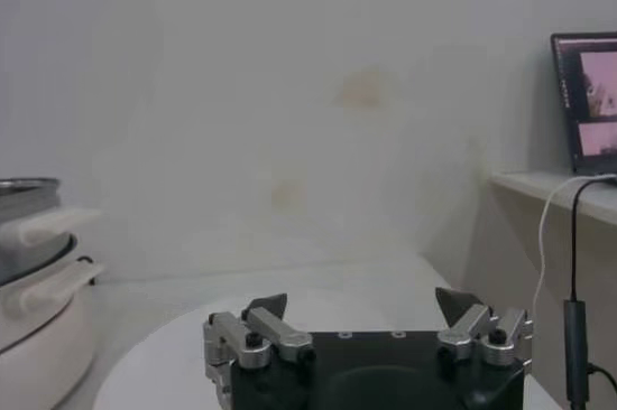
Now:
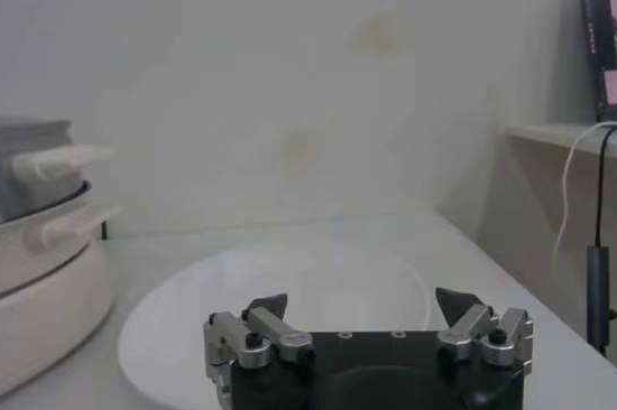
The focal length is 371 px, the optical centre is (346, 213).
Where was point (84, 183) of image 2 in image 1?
[71, 238]
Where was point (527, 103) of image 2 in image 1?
[508, 152]
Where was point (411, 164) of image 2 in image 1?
[396, 210]
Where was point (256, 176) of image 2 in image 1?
[244, 222]
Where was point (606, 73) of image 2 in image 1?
[580, 126]
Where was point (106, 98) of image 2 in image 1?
[99, 148]
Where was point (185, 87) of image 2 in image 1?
[176, 139]
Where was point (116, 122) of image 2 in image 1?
[108, 171]
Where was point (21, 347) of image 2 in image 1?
out of view
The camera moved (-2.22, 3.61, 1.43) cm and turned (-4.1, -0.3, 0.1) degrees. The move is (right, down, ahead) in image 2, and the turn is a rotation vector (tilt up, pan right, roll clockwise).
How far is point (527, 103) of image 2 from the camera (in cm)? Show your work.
In image 1: (508, 152)
Lens distortion: small
Corrected for the turn = (508, 152) rotated by (4.1, 0.3, -0.1) degrees = (513, 124)
Parallax in y = 124 - 103 = 21 px
Pixels from centre = 124 - 213 = -89 px
Depth = (focal length · move down - pixels from centre · move ahead) / parallax = (371 · 3.61 - (-89) · 1.43) / 21 = (1339.31 - (-127.27)) / 21 = 1466.58 / 21 = 69.8 cm
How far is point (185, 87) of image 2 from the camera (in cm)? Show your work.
In image 1: (176, 139)
Lens distortion: small
Corrected for the turn = (176, 139) rotated by (4.1, 0.3, -0.1) degrees = (175, 111)
Parallax in y = 111 - 87 = 24 px
Pixels from centre = 111 - 213 = -102 px
Depth = (focal length · move down - pixels from centre · move ahead) / parallax = (371 · 3.61 - (-102) · 1.43) / 24 = (1339.31 - (-145.86)) / 24 = 1485.17 / 24 = 61.9 cm
